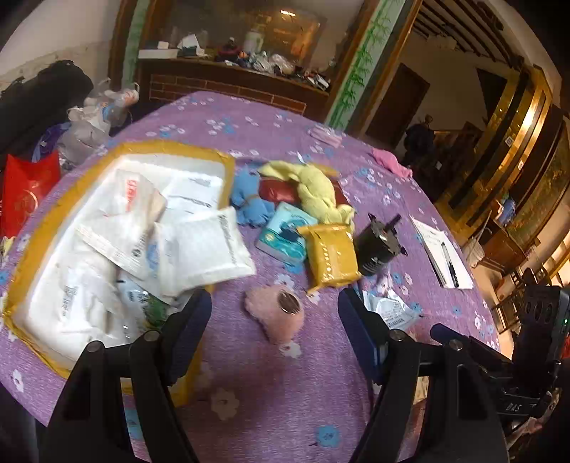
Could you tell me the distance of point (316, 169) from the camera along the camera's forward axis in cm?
29.7

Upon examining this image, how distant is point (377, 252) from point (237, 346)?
0.627 ft

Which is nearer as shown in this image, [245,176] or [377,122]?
[245,176]

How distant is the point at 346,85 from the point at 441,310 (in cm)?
137.7

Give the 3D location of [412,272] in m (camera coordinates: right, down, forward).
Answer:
(0.232, 0.065, 0.314)

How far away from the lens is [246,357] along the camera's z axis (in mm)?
165

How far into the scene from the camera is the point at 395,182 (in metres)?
0.583

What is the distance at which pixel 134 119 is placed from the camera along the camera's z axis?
86.4cm

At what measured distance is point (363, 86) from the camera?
43.29 inches

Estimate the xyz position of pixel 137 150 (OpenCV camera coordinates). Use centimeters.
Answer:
(-20.4, -12.5, 26.5)

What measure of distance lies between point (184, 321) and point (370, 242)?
234 millimetres

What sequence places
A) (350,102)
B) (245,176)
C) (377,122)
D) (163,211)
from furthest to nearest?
(377,122), (350,102), (245,176), (163,211)

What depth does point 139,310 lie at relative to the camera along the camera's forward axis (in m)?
0.146

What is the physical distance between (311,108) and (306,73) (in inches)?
9.58

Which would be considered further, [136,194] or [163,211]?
[163,211]

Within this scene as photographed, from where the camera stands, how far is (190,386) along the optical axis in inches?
5.11

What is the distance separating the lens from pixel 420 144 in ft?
7.575
